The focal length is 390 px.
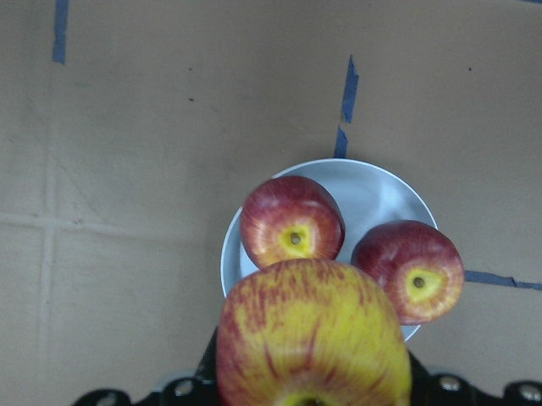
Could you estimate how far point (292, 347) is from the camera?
0.350 ft

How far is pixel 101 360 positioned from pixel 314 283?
31.3 cm

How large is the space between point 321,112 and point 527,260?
0.222 m

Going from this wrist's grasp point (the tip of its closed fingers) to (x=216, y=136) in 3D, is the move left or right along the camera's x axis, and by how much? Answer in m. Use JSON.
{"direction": "left", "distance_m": 0.060}

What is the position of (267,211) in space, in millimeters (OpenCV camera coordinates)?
(-6, 8, 263)

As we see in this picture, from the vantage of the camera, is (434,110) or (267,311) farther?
(434,110)

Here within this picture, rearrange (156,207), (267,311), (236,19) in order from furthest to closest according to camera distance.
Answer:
(156,207), (236,19), (267,311)

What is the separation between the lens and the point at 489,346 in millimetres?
355

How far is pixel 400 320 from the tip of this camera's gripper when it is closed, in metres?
0.140

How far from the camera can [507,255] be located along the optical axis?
13.40 inches

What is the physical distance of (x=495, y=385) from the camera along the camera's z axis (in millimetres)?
362

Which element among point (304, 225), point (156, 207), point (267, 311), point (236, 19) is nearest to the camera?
point (267, 311)

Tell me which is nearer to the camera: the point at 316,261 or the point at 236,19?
the point at 316,261

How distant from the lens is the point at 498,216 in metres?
0.335

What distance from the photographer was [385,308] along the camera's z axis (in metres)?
0.120

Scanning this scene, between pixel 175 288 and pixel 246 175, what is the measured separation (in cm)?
11.7

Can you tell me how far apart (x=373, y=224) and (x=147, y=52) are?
230 millimetres

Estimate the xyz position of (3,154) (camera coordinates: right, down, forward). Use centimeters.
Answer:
(-22.4, -3.8, 32.1)

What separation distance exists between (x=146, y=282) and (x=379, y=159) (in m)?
0.227

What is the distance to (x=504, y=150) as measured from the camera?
325mm

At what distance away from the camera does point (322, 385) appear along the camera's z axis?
0.345 ft

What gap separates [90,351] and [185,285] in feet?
0.354

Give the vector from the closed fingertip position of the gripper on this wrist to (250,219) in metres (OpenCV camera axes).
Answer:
(-0.029, -0.047, 0.108)

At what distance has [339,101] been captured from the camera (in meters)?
0.318

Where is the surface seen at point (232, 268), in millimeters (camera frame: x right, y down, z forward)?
(-37, 58, 330)

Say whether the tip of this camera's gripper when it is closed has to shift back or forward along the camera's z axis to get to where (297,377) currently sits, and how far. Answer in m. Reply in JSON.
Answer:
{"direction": "back", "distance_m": 0.054}

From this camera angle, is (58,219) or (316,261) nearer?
(316,261)
